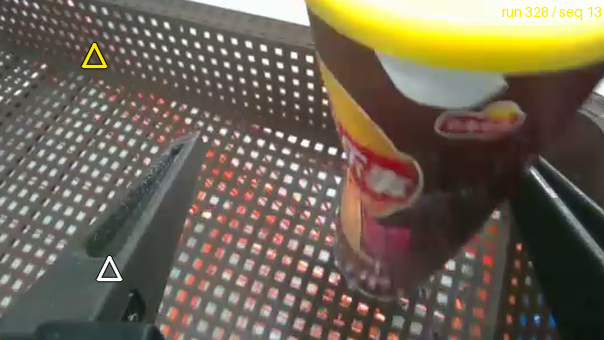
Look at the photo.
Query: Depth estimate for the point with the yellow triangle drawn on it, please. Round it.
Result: The point with the yellow triangle drawn on it is at a depth of 34 centimeters.
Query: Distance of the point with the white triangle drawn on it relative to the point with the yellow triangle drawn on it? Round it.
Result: The Euclidean distance from the point with the yellow triangle drawn on it to the point with the white triangle drawn on it measures 32 centimeters.
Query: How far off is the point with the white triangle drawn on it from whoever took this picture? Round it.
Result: The depth of the point with the white triangle drawn on it is 8 centimeters.
